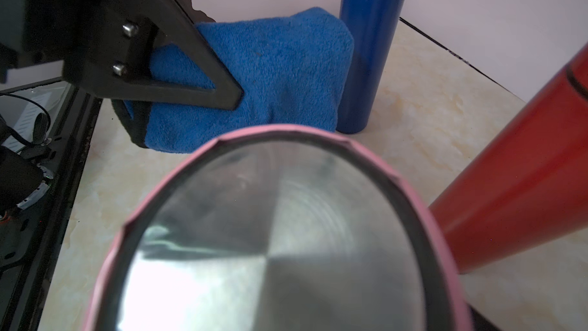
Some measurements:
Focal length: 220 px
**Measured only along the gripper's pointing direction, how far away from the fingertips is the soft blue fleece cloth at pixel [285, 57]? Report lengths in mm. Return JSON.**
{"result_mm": 86}

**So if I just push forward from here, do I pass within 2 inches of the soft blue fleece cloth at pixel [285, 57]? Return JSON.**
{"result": false}

